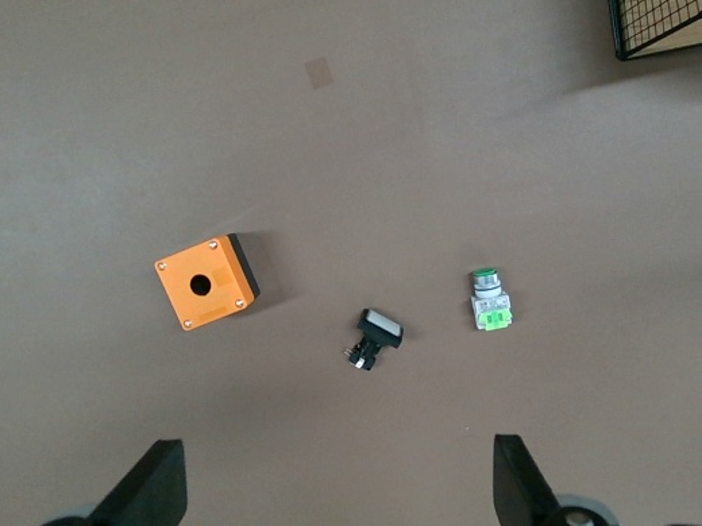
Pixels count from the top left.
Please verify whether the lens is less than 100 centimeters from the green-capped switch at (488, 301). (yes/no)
Yes.
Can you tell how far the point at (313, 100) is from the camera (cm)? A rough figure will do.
56
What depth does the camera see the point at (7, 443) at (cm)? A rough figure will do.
64
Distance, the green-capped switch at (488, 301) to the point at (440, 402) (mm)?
136
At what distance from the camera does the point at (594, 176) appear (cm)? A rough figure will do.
55
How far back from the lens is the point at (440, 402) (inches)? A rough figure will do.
24
